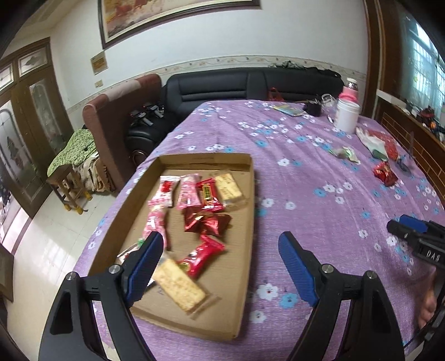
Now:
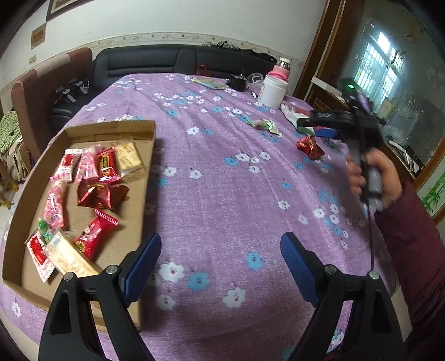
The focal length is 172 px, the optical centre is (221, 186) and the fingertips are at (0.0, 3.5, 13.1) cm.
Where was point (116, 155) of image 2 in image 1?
[216, 185]
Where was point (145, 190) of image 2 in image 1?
[248, 220]
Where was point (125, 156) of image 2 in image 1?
[226, 187]
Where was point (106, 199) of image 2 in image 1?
[214, 227]
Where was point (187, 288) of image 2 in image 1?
[278, 305]
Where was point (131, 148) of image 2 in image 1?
[230, 179]
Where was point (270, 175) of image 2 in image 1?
[353, 205]
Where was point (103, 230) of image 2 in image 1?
[210, 254]
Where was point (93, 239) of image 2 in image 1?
[200, 261]
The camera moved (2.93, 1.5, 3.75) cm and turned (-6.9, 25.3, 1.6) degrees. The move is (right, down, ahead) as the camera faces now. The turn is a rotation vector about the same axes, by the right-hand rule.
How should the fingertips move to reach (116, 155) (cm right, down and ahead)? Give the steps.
Match in image 1: (216, 185)
Lens distortion: too large to triangulate
Estimated depth ≈ 23.3 cm
Right of the camera ≈ -16.7 cm
Down from the camera ≈ -5.0 cm
From the fingertips = (right, down, depth) - fingertips = (-16.7, -5.0, 23.3) - (0.0, 3.5, 13.1) = (-16.7, -8.5, 10.2) cm
Is that point where the fingertips would close? no
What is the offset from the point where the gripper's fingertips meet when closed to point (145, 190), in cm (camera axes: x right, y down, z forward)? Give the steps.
Match in image 1: (248, 220)
Lens distortion: too large to triangulate
Estimated depth ≈ 17.8 cm
Right of the camera ≈ -8.5 cm
Down from the camera ≈ 0.4 cm
From the fingertips = (right, down, depth) - fingertips = (-8.5, 0.4, 17.8) - (0.0, 3.5, 13.1) = (-8.5, -3.1, 4.7) cm
Is that point where the fingertips would close? no
